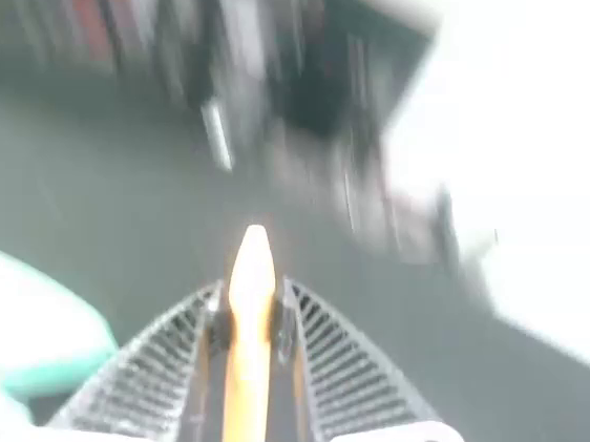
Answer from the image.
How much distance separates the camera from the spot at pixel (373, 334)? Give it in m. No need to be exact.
Somewhere near 0.41 m.
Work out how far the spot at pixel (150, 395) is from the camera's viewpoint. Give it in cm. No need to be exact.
Maybe 8 cm.
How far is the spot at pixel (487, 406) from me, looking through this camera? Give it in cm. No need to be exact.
I'd estimate 40 cm.
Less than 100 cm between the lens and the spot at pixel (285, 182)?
yes
